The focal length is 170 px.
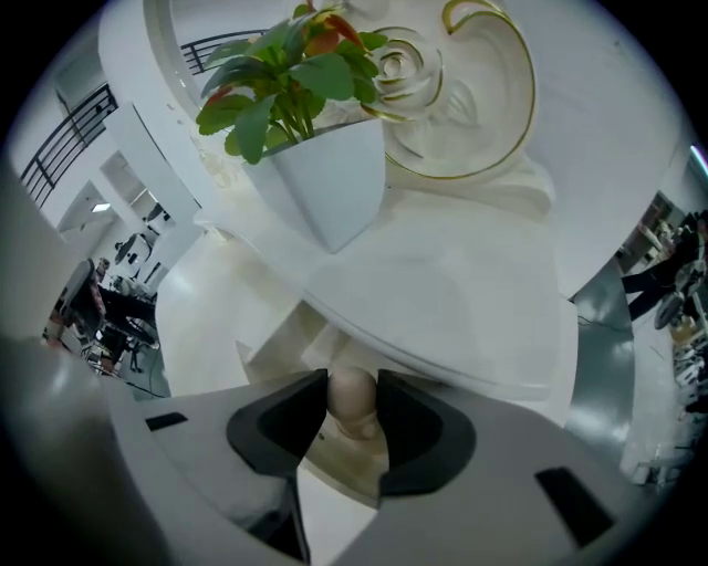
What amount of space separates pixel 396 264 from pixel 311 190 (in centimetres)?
6.1

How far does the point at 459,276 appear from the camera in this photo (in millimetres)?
83

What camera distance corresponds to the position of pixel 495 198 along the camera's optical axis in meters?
0.094

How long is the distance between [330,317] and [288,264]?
6.0 centimetres

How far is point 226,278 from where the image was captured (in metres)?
0.288

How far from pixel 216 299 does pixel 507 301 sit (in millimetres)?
399

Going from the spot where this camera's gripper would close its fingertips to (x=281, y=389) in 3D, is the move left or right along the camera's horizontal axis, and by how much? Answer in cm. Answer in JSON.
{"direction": "left", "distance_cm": 2.9}

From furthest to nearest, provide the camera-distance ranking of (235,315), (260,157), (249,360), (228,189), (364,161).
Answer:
1. (228,189)
2. (235,315)
3. (249,360)
4. (364,161)
5. (260,157)

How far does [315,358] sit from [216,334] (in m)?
0.204

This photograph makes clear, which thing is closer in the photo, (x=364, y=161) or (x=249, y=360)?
(x=364, y=161)

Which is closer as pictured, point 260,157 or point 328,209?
point 260,157

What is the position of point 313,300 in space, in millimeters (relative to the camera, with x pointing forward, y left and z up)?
(100, 26, -9)

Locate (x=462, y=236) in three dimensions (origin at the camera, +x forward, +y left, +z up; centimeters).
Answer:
(9.5, -6.9, 3.2)

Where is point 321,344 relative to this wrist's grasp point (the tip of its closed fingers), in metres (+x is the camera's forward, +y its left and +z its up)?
(0.047, 0.027, -0.004)

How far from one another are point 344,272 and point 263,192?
2.97 inches

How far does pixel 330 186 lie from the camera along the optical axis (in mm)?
73

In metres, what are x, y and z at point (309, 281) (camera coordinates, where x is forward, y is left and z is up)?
(0.108, 0.031, 0.003)

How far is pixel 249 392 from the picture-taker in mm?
60

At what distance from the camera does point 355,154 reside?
2.76 inches

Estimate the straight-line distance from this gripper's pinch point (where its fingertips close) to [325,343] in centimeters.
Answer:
5.2

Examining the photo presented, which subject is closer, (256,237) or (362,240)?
(362,240)

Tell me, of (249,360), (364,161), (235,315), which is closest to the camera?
(364,161)

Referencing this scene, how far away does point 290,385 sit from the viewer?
0.075 m

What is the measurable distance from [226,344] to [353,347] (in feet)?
0.666

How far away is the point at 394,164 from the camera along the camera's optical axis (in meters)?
0.120

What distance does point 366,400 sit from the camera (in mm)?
93

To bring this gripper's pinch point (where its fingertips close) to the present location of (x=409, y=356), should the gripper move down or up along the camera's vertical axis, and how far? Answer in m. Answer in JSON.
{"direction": "up", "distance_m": 0.019}
